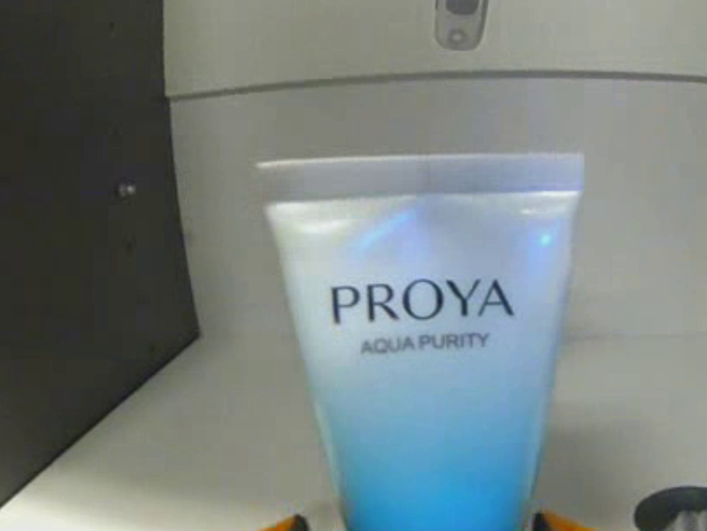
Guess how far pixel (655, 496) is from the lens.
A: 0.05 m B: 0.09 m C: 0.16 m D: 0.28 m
C: 0.16 m
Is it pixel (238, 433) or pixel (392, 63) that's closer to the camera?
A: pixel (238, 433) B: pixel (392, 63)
A: pixel (238, 433)
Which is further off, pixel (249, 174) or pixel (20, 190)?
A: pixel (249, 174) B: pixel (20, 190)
A: pixel (249, 174)
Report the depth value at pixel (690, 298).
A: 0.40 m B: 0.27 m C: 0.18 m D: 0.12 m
B: 0.27 m
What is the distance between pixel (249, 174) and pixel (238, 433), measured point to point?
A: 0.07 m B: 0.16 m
B: 0.16 m
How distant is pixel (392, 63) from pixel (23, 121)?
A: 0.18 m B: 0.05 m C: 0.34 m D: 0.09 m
A: 0.18 m
